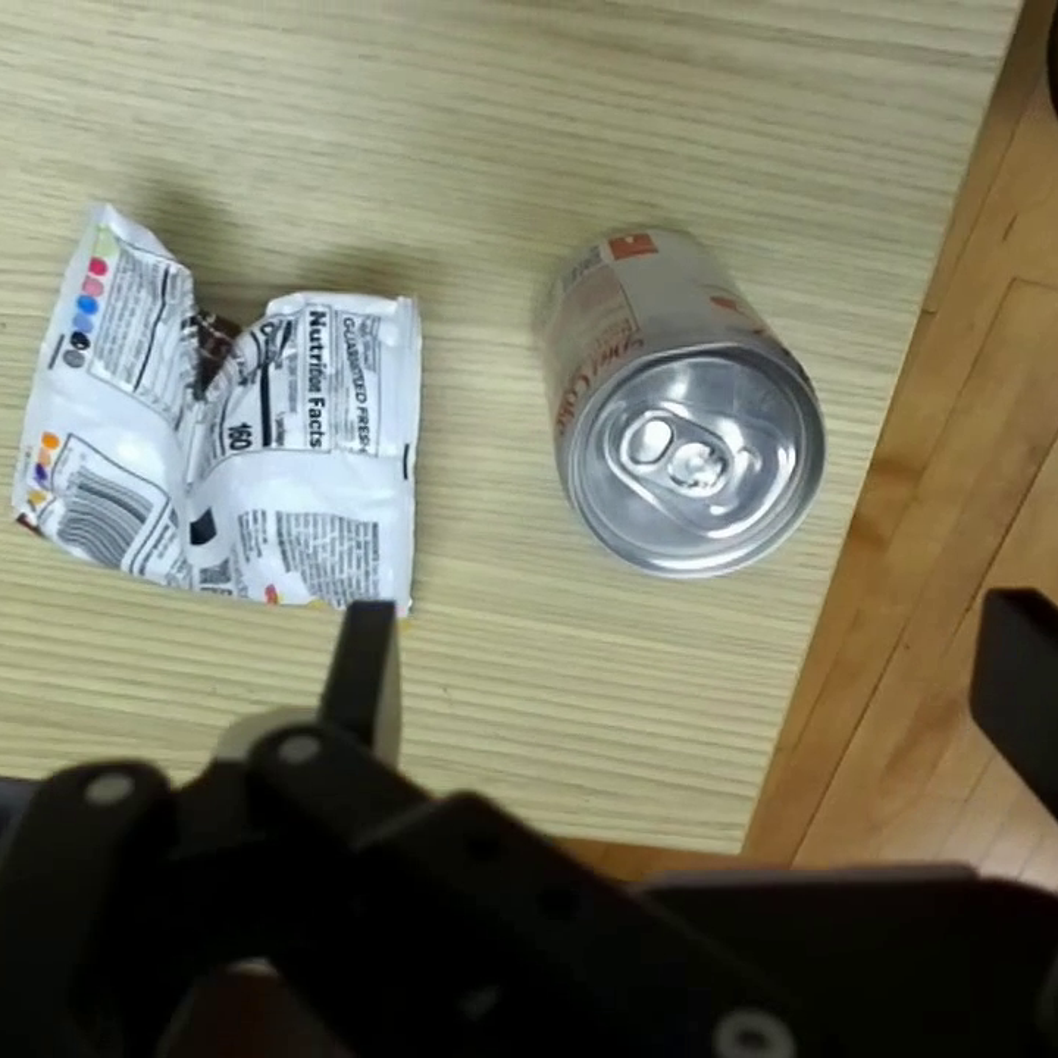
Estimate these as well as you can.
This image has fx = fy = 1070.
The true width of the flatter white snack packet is 11.2 centimetres.
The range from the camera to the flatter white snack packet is 29.7 centimetres.
